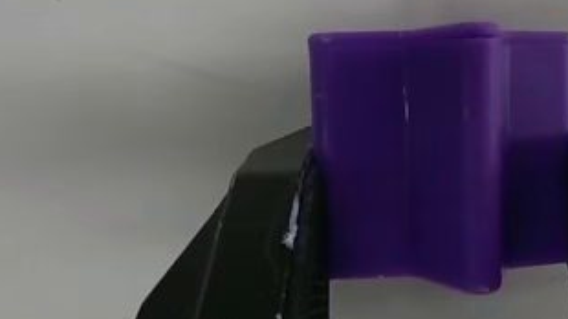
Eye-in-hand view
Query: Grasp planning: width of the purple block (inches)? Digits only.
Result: 1.2
